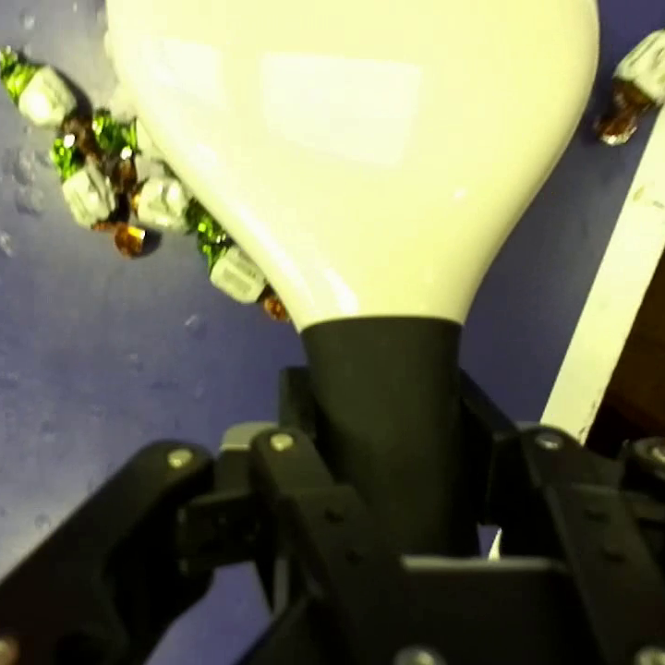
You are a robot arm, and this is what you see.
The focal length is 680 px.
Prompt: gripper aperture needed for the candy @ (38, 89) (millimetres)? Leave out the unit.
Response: 22

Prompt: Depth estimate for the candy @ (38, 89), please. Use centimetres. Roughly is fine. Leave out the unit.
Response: 28

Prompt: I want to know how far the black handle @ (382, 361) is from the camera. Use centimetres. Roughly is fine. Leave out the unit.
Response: 14

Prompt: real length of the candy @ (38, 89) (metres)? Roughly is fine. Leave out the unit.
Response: 0.04

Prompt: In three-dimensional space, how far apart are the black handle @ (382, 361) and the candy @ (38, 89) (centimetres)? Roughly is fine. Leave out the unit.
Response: 21

